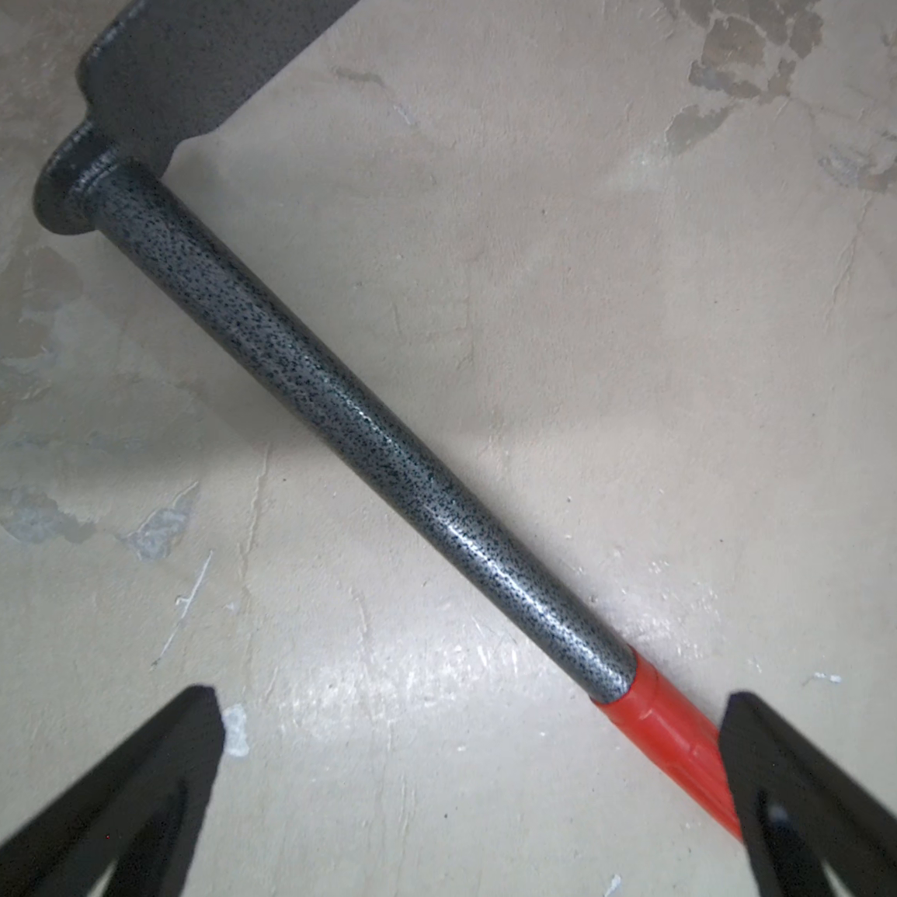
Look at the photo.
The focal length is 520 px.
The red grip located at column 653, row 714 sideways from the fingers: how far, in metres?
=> right by 0.063 metres
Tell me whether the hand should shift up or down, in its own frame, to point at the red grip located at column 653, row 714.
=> down
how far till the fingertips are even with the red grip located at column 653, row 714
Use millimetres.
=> approx. 61 millimetres
